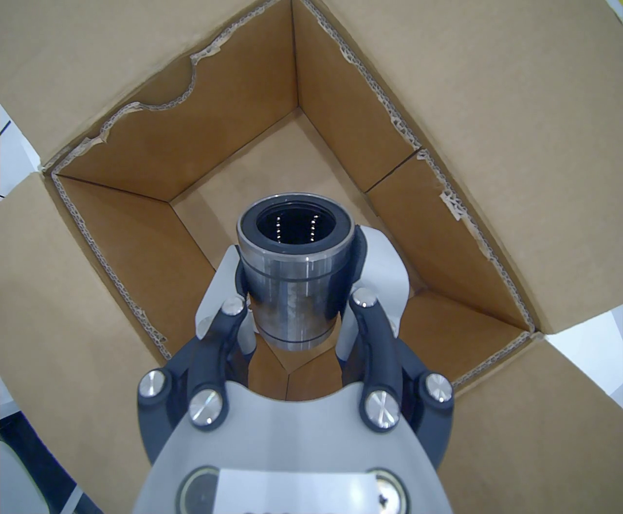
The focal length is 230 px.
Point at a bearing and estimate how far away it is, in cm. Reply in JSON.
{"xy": [295, 257], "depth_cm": 8.6}
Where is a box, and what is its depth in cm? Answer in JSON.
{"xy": [146, 145], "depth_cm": 20.1}
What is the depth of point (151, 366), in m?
0.16
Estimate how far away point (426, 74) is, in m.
0.13
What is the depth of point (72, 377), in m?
0.15
